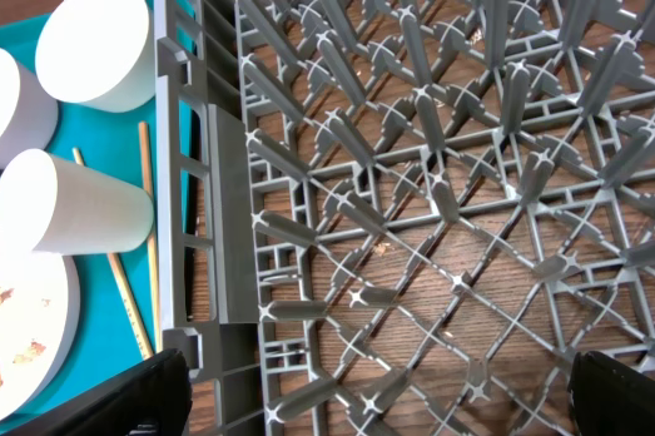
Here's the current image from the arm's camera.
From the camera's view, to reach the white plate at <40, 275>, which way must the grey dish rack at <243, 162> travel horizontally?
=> Left.
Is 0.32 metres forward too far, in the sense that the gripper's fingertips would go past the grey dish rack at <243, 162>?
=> Yes.
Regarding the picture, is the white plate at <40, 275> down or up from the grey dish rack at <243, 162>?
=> Down.
